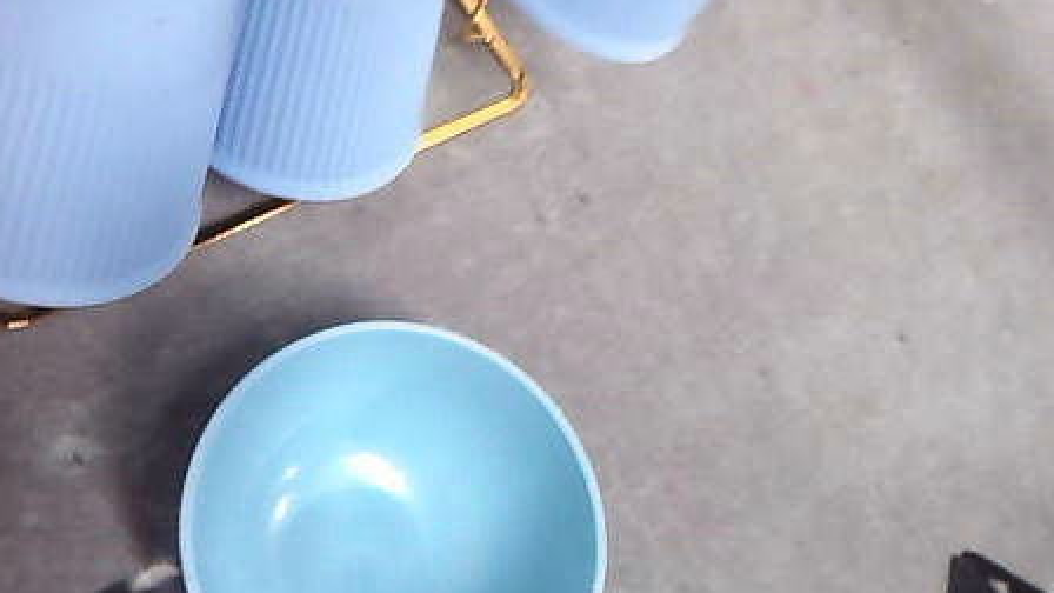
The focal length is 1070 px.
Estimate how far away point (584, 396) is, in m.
0.406
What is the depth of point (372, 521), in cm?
34.0
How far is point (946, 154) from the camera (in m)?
0.565
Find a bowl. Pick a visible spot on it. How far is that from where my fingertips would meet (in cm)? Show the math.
Where the fingertips would meet: pixel (572, 592), depth ≈ 12.3 cm
Bowl: pixel (391, 535), depth ≈ 34.1 cm
Ahead = object depth - fingertip depth = 34.1 - 12.3 = 21.8 cm
Right of the fingertips ≈ -5.6 cm
Down from the fingertips ≈ 3.4 cm
Total distance = √(ahead² + right² + down²) = √(21.8² + (-5.6)² + 3.4²) = 22.8 cm
